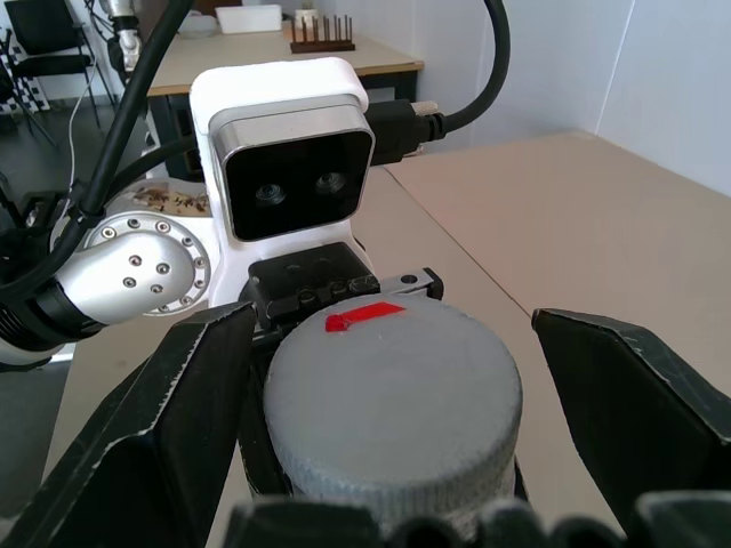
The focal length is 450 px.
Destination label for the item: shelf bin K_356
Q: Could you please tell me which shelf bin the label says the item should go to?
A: K_356
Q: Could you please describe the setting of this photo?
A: It looks like an indoor robotics workspace with light brown tables and pale walls.
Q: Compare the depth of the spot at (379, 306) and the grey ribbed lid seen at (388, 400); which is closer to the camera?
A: the grey ribbed lid seen at (388, 400)
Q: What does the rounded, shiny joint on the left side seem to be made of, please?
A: It seems to be made of silver-coloured metal.
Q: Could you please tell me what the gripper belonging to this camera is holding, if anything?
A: Nothing that I can see; its jaws look open
